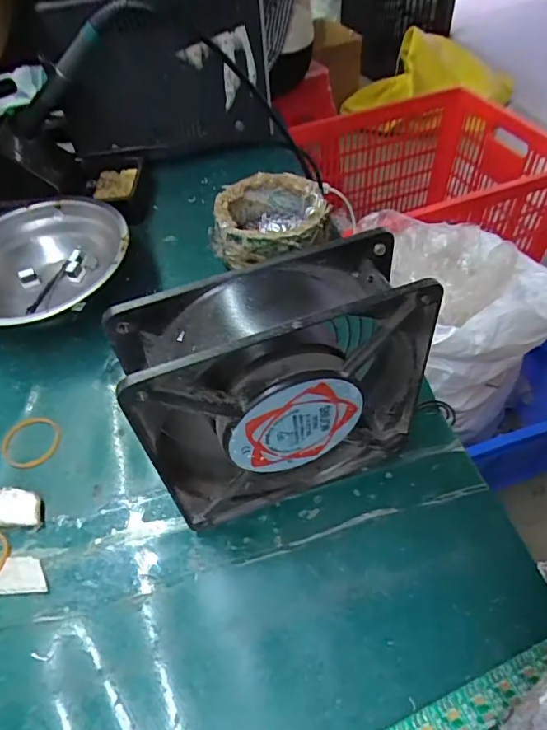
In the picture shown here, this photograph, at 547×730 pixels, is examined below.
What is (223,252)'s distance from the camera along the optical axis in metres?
0.340

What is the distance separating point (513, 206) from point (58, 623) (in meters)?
1.276

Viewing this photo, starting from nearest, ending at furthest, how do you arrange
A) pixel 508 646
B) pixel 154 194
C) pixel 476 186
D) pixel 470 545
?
pixel 508 646, pixel 470 545, pixel 154 194, pixel 476 186

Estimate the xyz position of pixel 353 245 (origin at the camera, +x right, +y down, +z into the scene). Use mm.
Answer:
(32, -47, 187)

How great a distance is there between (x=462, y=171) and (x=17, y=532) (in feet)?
5.278

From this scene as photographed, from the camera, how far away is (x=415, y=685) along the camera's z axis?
0.194 meters

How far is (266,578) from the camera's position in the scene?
0.223m

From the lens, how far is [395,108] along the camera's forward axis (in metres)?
1.352

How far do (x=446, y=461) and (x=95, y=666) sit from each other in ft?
0.634

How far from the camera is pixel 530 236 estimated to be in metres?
1.208

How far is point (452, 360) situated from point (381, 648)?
0.532 meters

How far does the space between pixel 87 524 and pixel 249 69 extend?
38.2 cm

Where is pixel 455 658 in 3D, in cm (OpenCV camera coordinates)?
(7.6, 12.3, 19.9)

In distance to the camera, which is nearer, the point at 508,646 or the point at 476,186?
the point at 508,646

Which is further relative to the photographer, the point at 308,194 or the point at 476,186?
the point at 476,186

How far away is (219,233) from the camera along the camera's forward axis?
1.114ft

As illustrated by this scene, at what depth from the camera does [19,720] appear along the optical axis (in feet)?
0.636

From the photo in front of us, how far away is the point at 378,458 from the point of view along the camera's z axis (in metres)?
0.254

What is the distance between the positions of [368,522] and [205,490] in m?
0.082

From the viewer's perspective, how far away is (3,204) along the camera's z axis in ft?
1.293

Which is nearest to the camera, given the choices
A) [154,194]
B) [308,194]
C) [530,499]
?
[308,194]

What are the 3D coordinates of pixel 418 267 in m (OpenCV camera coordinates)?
(0.246, -0.165, 0.803)

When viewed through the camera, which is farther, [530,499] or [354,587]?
[530,499]
